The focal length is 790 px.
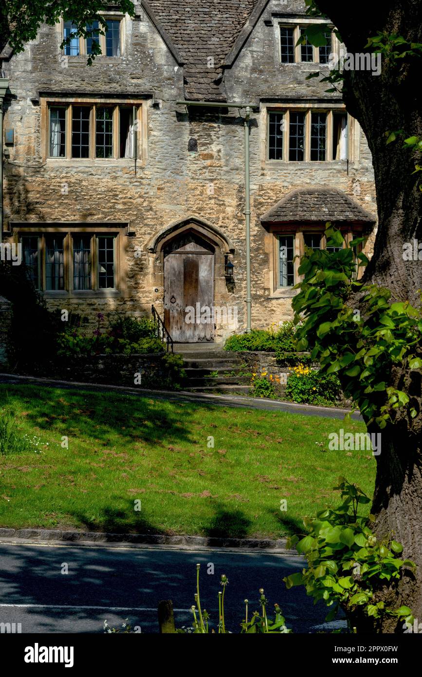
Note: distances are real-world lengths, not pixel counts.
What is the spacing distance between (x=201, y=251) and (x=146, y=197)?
2403 millimetres

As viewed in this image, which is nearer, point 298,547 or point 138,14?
point 298,547

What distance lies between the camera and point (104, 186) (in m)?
24.1

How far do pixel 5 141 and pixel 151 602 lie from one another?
1851cm

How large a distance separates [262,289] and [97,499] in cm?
1398

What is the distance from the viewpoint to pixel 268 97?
2472cm

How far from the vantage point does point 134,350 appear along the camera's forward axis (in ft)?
70.5

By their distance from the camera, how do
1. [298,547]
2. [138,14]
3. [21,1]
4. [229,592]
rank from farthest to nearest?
1. [138,14]
2. [21,1]
3. [229,592]
4. [298,547]

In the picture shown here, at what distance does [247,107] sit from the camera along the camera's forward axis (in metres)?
24.5

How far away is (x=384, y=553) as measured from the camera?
4582 millimetres

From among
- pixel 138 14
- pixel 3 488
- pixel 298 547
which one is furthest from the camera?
pixel 138 14

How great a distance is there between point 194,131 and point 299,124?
345cm

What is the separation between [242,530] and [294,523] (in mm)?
826

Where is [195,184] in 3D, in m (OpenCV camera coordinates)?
(-0.49, -4.80, 24.61)

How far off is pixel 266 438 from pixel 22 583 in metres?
7.72

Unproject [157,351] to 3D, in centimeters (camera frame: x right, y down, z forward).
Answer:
(-149, 36, 2184)

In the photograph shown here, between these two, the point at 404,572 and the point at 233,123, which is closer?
the point at 404,572

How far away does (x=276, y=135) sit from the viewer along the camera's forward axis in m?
25.2

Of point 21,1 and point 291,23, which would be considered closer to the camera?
point 21,1

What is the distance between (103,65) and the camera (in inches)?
945

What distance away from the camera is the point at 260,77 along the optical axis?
2480 cm

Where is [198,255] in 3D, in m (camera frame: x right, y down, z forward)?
(-0.38, -2.60, 24.84)

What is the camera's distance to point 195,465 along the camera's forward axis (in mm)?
14039
